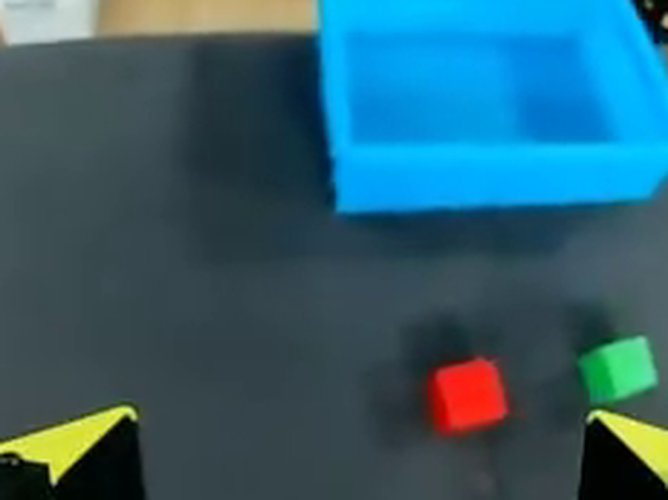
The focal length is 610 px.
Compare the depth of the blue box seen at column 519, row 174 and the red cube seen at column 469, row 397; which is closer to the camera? The red cube.
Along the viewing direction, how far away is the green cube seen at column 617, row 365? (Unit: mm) 310 mm.
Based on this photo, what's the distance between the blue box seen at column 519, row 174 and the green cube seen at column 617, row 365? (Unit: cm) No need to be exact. 12 cm.
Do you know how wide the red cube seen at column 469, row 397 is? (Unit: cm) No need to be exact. 4 cm.
